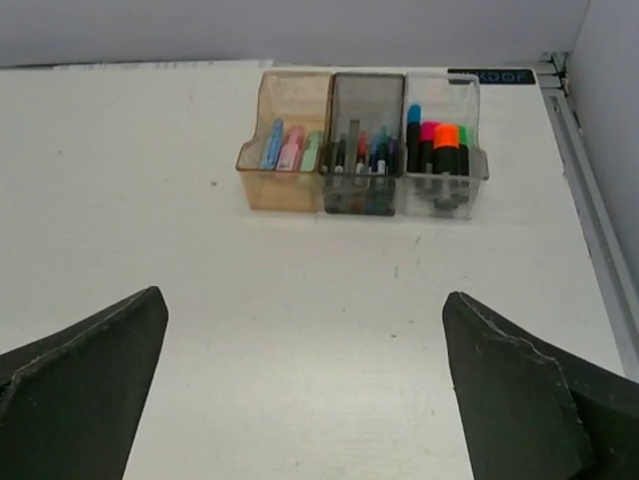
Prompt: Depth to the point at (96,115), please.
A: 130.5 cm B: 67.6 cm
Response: B

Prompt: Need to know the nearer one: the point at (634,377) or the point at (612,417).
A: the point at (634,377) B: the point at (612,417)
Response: B

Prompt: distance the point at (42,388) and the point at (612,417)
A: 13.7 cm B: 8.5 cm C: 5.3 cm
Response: B

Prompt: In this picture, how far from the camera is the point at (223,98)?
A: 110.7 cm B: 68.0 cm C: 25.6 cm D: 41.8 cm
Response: B

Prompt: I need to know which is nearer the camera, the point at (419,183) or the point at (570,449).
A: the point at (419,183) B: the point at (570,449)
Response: B

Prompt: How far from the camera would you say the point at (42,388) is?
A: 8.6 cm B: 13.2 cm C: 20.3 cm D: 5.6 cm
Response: A

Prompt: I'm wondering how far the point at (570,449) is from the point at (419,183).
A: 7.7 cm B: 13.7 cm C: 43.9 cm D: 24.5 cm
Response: C

